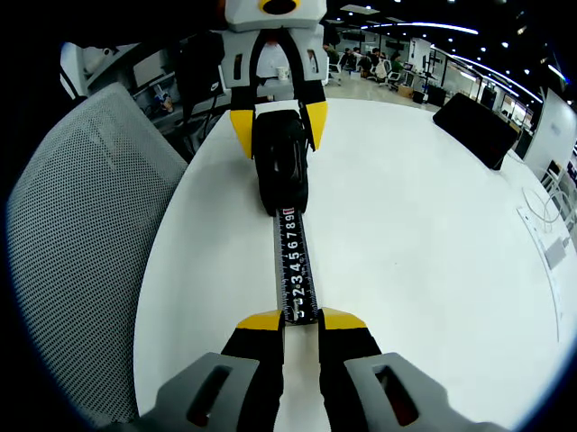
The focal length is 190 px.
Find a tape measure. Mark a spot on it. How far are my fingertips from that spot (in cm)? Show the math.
Where the fingertips would meet: pixel (301, 309), depth ≈ 12.5 cm
Tape measure: pixel (297, 285), depth ≈ 13.1 cm
Ahead = object depth - fingertip depth = 13.1 - 12.5 = 0.6 cm
Right of the fingertips ≈ -0.3 cm
Down from the fingertips ≈ -1.6 cm
Total distance = sqrt(ahead^2 + right^2 + down^2) = sqrt(0.6^2 + (-0.3)^2 + (-1.6)^2) = 1.7 cm
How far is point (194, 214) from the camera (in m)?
0.19
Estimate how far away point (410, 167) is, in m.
0.23
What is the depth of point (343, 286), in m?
0.14
